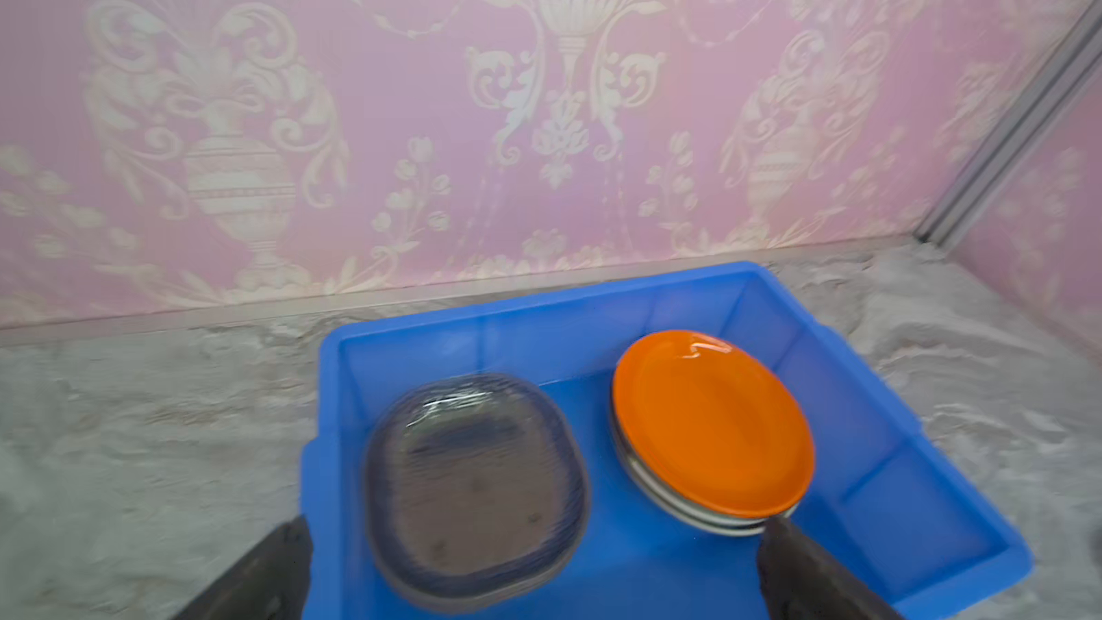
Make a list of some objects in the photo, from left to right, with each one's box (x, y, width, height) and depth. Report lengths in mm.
- dark gray plate: [364, 374, 226, 239]; 317 mm
- orange plate: [613, 330, 201, 189]; 360 mm

